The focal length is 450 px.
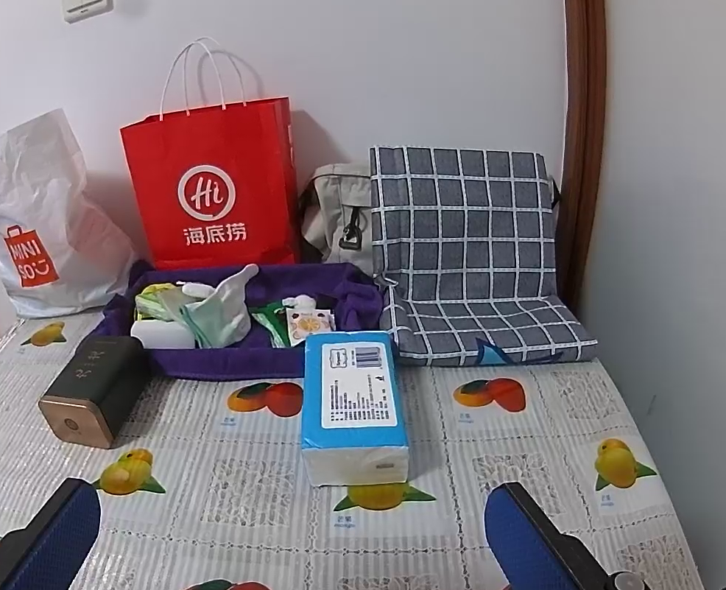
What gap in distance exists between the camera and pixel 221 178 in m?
0.603

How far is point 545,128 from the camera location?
2.368 feet

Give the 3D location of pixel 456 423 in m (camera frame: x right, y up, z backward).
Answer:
(0.098, -0.128, -0.443)

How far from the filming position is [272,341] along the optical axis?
55.0cm

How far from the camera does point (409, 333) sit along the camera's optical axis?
1.731 feet

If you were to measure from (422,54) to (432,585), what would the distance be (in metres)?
0.704

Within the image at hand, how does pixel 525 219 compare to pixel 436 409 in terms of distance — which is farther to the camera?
pixel 525 219

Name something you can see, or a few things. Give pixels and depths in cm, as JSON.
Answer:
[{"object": "white-green cloth", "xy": [222, 313], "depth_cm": 54.3}, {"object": "grey checked cushion", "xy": [469, 250], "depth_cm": 61.6}, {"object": "purple fabric tray", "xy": [211, 361], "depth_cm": 48.8}, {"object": "fruit-print tablecloth", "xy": [285, 515], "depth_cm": 34.5}, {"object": "blue tissue pack", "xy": [355, 409], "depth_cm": 38.3}, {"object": "dark tin box", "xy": [93, 387], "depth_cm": 39.5}]

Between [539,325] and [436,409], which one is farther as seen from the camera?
[539,325]

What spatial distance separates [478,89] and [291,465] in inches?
25.03

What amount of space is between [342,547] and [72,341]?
1.624 ft

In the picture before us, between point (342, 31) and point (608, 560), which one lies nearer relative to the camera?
point (608, 560)

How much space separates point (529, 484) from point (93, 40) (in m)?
0.868

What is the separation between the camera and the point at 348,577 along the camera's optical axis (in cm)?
30.0

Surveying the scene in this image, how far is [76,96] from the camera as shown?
2.024 ft

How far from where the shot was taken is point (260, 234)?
2.136 ft

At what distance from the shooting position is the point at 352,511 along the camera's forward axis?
35.3cm

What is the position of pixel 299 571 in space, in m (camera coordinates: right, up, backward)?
(-0.044, -0.214, -0.303)
